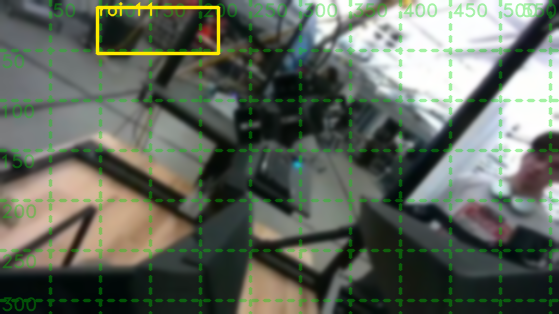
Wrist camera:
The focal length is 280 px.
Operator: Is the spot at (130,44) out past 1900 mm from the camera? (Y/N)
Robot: Y
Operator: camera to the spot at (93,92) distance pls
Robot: 2914 mm
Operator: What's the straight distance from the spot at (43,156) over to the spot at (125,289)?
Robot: 769 mm
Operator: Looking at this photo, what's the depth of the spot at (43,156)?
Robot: 615 mm
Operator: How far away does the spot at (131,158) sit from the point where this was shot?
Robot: 800 mm
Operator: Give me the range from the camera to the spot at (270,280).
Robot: 733 mm
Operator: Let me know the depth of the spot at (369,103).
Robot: 5014 mm
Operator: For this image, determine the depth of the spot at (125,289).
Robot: 35 mm
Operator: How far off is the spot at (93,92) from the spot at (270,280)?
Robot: 3085 mm
